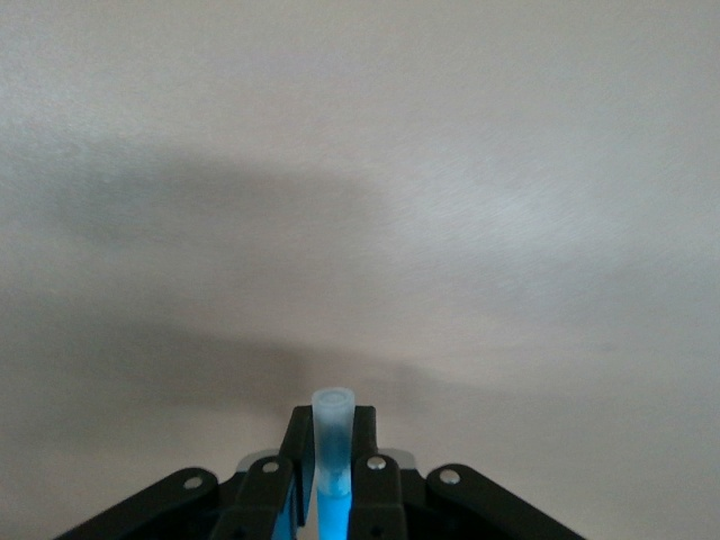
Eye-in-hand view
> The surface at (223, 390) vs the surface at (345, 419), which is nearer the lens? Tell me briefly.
The nearer one is the surface at (345, 419).
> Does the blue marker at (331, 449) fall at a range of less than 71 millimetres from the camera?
no
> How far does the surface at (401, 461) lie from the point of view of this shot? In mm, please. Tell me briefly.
Roughly 195 millimetres from the viewpoint.
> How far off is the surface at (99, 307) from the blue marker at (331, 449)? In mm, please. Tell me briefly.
About 125 millimetres.
